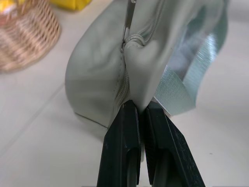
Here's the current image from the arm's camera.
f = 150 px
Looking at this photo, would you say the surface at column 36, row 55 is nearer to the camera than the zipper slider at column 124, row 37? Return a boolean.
False

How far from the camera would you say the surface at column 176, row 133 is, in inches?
~2.6 inches.

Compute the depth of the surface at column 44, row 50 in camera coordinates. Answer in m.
~0.321 meters.

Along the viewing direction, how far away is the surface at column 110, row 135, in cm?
~6.5 centimeters.

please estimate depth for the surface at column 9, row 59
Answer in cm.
~29.2 centimeters.

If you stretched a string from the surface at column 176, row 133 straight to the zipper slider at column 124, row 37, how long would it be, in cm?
~7.4 centimeters.

